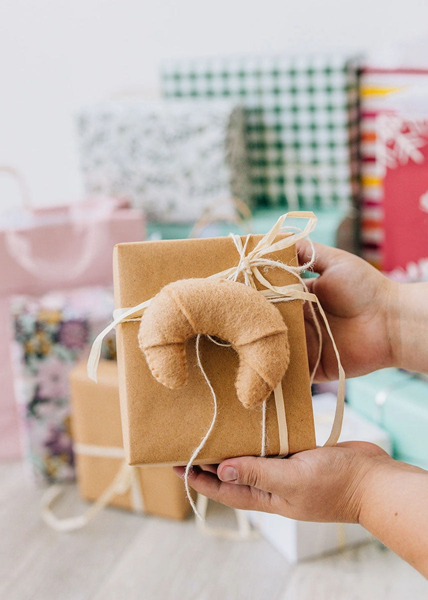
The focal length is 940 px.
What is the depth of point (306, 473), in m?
0.76
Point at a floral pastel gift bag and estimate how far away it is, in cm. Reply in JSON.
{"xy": [51, 368], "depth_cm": 121.9}
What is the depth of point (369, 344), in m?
0.87
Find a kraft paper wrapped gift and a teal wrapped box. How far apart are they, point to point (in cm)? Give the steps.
Kraft paper wrapped gift: pixel (192, 403), depth ≈ 75.0 cm
Teal wrapped box: pixel (251, 226), depth ≈ 131.3 cm
Difference across the image ≈ 19.8 cm
Depth difference = 131.3 − 75.0 = 56.3 cm
Total distance = √(difference across the image² + depth difference²) = √(19.8² + 56.3²) = 59.7 cm
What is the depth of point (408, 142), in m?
1.26
